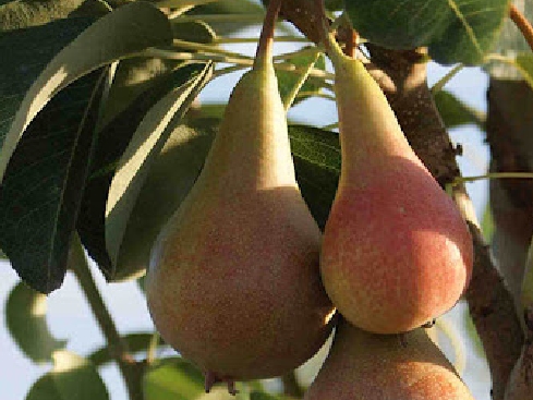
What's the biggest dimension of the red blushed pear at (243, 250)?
about 9.0cm
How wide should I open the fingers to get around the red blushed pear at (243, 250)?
about 4.7cm
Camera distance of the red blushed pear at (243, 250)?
about 51.8cm
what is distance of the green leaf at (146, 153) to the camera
about 55.6cm
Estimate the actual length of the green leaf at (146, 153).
about 6.8cm
